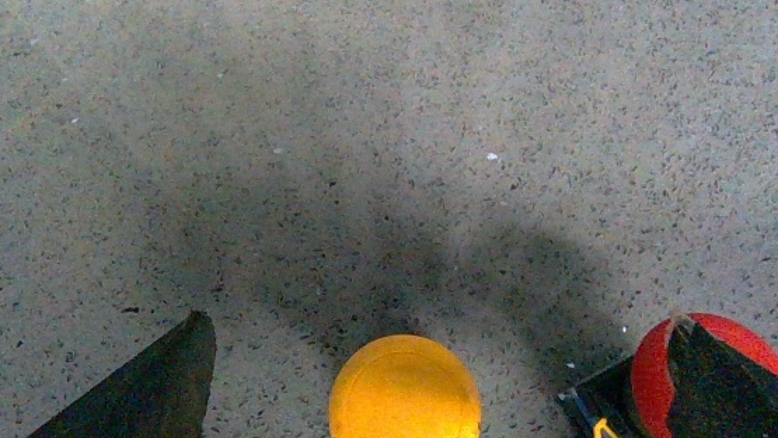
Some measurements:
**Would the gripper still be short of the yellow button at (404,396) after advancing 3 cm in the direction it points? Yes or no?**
no

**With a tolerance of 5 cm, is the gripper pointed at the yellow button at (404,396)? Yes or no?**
yes

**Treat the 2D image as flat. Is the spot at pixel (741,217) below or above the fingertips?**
above

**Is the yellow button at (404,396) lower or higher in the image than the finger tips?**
lower

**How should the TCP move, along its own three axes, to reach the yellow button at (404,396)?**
left: 0.5 cm, down: 3.7 cm, forward: 1.8 cm

